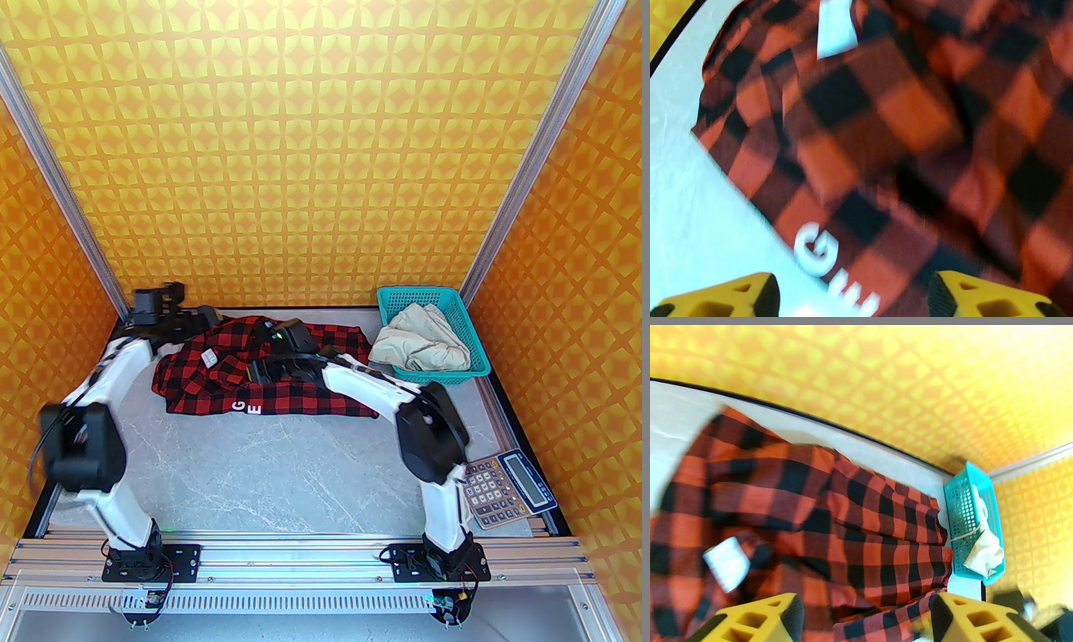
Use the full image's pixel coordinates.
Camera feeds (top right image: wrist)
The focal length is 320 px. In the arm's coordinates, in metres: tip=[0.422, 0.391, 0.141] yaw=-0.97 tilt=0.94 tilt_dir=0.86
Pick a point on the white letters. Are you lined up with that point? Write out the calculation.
White letters: pixel (813, 253)
Going straight down, the gripper lands at: (906, 258)
Error right in the image ≈ -0.073 m
Error up in the image ≈ 0.005 m
Image right, in the arm's axes = (cos(yaw), sin(yaw)) = (cos(-0.97), sin(-0.97)) = (0.565, -0.825)
Image up, in the arm's axes = (-sin(yaw), cos(yaw)) = (0.825, 0.565)
Move = error right × image right + error up × image up = -0.073 × (0.565, -0.825) + 0.005 × (0.825, 0.565) = (-0.037, 0.063) m
Target = tip + move = (0.422, 0.391) + (-0.037, 0.063) = (0.385, 0.454) m
Length of the move = √((-0.037)² + 0.063²) = 0.073 m
Lined up (within 0.02 m)? 0.073 ≥ 0.02, so no
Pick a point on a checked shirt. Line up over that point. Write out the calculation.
Checked shirt: pixel (941, 99)
Going straight down, the gripper lands at: (906, 258)
Error right in the image ≈ 0.036 m
Error up in the image ≈ 0.105 m
Image right, in the arm's axes = (cos(yaw), sin(yaw)) = (cos(-0.97), sin(-0.97)) = (0.565, -0.825)
Image up, in the arm's axes = (-sin(yaw), cos(yaw)) = (0.825, 0.565)
Move = error right × image right + error up × image up = 0.036 × (0.565, -0.825) + 0.105 × (0.825, 0.565) = (0.107, 0.030) m
Target = tip + move = (0.422, 0.391) + (0.107, 0.030) = (0.529, 0.421) m
Length of the move = √(0.107² + 0.030²) = 0.111 m
Lined up to begin with (within 0.02 m)? 0.111 ≥ 0.02, so no
